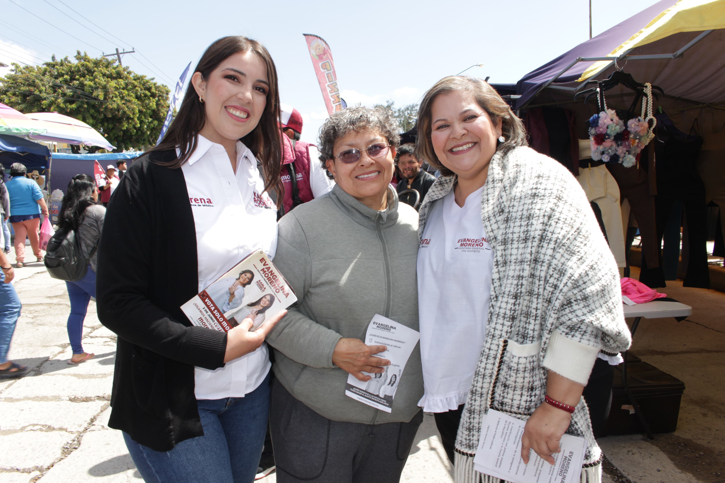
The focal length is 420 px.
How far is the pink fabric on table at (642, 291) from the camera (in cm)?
329.5
